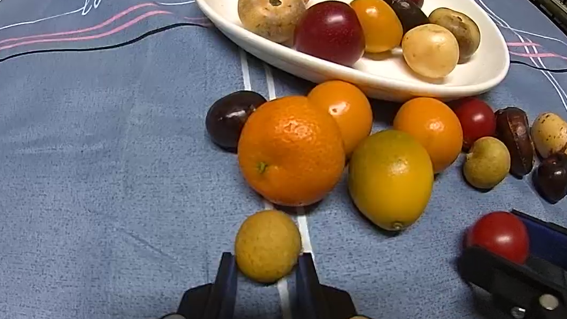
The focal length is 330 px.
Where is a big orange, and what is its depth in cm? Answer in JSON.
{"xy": [292, 152], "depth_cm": 11.8}
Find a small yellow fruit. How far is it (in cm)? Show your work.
Location: (268, 246)
Opposite edges: (252, 279), (282, 212)
Size in the image = sqrt((282 - 252)^2 + (279 - 212)^2) = 73 px
Physical size: about 2.7 cm
Distance from the camera = focal length * physical size / size in the image = 330 * 2.7 / 73 = 12.2 cm
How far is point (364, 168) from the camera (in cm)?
12.6
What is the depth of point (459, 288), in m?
0.12
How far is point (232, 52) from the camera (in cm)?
18.9
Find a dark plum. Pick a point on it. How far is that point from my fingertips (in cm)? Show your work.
Where the fingertips would meet: pixel (263, 263), depth: about 13.1 cm
Dark plum: pixel (233, 118), depth: about 14.6 cm
Forward = object depth - fingertip depth = 14.6 - 13.1 = 1.5 cm
Right of the fingertips: about -1.4 cm
Down from the fingertips: about -6.2 cm
Distance = sqrt(forward^2 + right^2 + down^2) = sqrt(1.5^2 + (-1.4)^2 + (-6.2)^2) = 6.5 cm
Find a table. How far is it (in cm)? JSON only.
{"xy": [25, 160], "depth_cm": 14.7}
